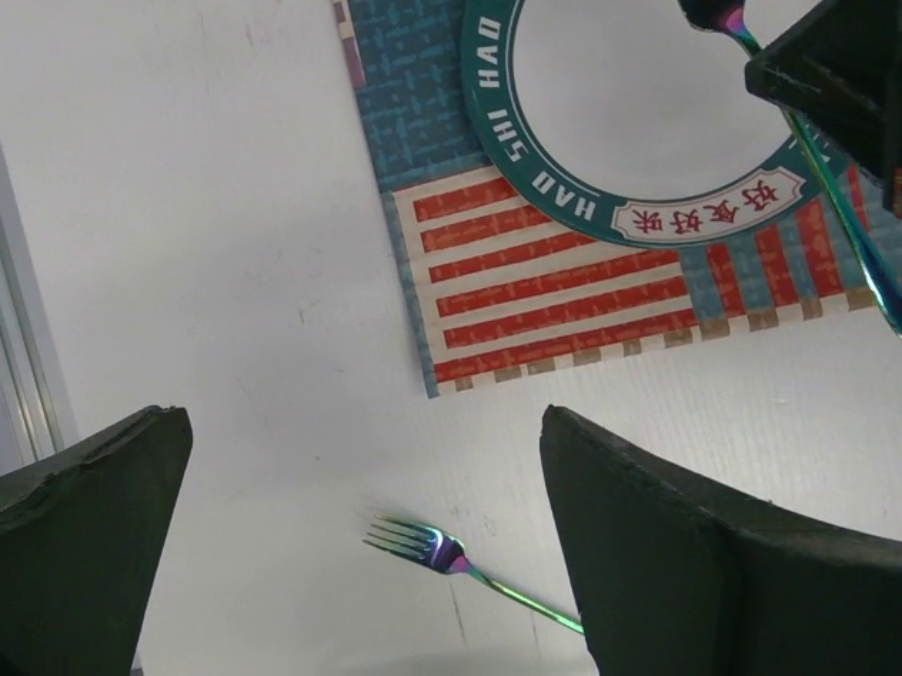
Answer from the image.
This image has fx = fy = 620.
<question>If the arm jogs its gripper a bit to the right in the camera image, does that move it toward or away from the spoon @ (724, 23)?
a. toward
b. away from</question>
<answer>a. toward</answer>
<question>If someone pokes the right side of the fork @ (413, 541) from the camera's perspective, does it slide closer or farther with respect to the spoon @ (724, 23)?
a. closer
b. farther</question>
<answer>b. farther</answer>
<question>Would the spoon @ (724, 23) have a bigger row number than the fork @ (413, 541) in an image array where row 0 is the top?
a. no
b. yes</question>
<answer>a. no</answer>
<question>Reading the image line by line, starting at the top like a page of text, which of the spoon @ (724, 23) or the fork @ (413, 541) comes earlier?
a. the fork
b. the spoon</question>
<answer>b. the spoon</answer>
